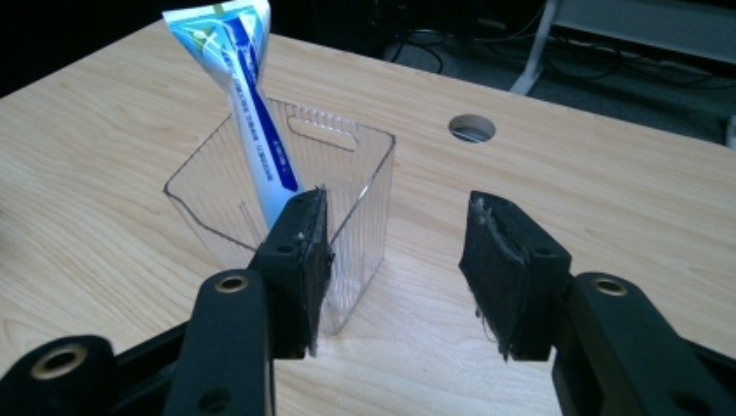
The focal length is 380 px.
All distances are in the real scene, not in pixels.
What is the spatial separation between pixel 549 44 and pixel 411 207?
1855mm

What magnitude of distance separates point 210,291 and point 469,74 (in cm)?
175.0

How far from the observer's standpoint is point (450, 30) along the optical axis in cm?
182.6

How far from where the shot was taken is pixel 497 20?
5.993 feet

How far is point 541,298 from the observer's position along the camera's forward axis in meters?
0.08

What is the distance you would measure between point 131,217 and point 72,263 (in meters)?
0.06

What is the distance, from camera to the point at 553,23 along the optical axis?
1409mm

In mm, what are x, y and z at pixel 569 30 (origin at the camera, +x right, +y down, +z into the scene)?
(929, -820, 1748)

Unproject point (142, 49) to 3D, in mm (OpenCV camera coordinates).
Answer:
(-331, -232, 551)

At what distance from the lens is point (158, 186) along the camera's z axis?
365 mm

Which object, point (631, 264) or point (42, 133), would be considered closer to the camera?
point (631, 264)

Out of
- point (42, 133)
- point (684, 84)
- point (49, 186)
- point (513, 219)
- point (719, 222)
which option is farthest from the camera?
point (684, 84)

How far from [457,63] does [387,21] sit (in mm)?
381

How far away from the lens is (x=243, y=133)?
0.22 meters

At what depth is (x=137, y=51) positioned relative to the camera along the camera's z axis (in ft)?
1.80

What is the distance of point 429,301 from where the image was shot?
27.7cm

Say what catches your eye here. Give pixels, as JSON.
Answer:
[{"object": "clear plastic bin", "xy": [352, 184]}]

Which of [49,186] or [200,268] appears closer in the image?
[200,268]
